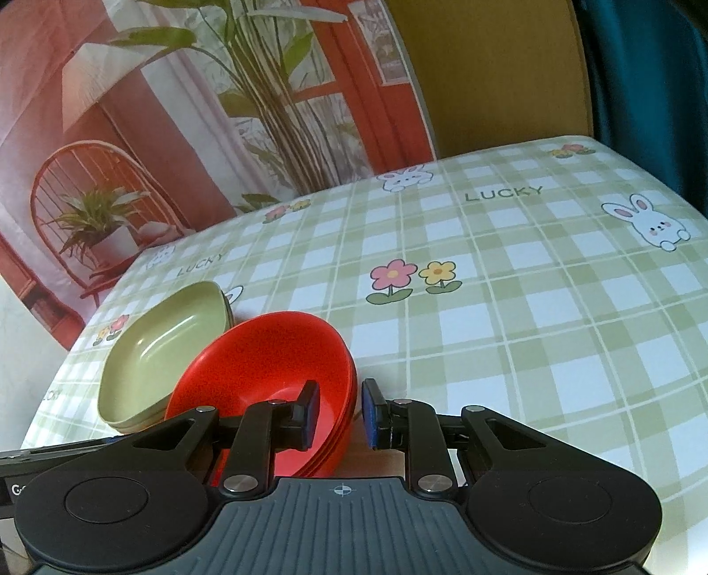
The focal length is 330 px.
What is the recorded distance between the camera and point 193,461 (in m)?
0.063

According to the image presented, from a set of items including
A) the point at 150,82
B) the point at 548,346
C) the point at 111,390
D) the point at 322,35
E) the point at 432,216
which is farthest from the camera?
the point at 150,82

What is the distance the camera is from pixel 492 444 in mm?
67

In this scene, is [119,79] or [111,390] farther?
[119,79]

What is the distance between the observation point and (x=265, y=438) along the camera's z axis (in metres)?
0.075

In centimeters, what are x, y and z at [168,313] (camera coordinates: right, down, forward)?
(-17.3, 0.2, 31.0)

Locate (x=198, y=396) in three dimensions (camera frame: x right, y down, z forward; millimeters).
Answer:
(-83, 50, 182)

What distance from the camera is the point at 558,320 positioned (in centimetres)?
18.7

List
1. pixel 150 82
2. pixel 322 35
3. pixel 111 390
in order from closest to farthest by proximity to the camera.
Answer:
pixel 111 390 < pixel 322 35 < pixel 150 82

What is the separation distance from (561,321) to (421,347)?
0.100m

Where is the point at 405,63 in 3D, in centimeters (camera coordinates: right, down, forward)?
(9.9, -36.2, 37.7)

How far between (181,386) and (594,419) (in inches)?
9.27

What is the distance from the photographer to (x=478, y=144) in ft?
1.499

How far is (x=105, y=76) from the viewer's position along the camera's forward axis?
359mm

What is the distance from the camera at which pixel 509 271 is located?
23.5 centimetres

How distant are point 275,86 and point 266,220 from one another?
0.716 ft

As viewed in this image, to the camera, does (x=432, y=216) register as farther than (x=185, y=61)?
No

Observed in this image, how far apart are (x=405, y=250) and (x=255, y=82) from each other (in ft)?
1.213

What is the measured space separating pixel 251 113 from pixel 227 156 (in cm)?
9.4

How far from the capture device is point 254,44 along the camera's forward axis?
364 millimetres

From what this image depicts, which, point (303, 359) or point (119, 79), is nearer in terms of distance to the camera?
point (303, 359)

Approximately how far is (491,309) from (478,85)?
403 millimetres

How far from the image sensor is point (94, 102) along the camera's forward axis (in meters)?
0.390
